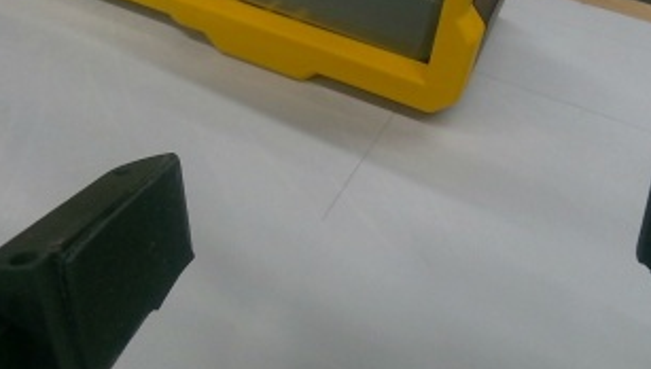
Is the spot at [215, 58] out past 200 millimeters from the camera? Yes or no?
Yes.
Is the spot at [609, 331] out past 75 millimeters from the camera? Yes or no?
Yes.
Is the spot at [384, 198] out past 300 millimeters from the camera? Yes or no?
No.
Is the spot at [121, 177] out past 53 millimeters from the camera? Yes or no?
Yes.
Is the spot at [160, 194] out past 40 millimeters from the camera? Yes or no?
Yes.
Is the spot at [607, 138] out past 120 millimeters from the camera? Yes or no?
Yes.
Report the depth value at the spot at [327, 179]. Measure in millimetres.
192
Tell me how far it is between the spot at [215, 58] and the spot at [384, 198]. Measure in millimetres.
122
